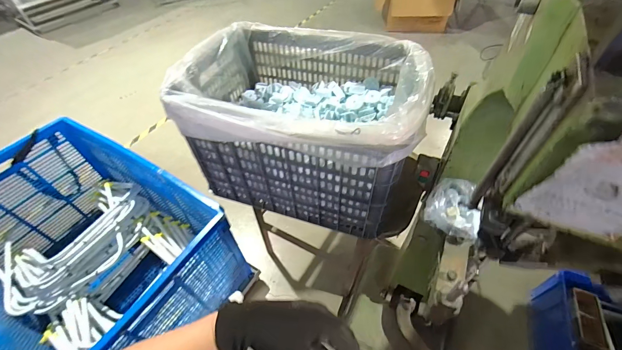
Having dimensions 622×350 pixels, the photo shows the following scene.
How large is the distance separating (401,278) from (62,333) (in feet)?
4.586

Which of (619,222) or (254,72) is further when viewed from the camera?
(254,72)

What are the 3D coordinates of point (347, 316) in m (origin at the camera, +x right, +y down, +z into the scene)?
(0.161, 0.627, 1.279)

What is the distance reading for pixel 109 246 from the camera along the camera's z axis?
1.286m

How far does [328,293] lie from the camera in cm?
146.6

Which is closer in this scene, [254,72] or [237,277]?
[254,72]

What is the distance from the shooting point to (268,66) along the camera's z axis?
102.4 cm

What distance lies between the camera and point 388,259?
4.312 ft

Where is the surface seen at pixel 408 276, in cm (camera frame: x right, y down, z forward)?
(41.3, 43.2, 122.1)

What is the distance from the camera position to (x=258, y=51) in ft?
3.235

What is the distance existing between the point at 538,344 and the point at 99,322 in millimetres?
1904

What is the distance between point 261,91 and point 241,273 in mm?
792

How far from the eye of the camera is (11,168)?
129.1 cm

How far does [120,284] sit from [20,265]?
0.408m

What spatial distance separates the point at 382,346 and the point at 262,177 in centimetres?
93.3

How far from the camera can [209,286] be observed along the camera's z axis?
1085mm

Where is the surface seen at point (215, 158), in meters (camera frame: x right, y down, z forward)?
(-0.280, -0.047, 0.842)

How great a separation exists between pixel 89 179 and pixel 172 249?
74.2cm

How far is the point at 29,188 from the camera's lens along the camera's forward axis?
1.392m

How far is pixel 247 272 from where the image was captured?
133.2cm

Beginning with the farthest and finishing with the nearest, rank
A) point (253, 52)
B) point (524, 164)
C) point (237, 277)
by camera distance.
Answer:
point (237, 277) > point (253, 52) > point (524, 164)

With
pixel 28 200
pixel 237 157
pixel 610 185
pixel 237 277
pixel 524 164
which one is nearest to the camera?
pixel 610 185

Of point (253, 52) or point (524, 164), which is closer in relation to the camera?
point (524, 164)
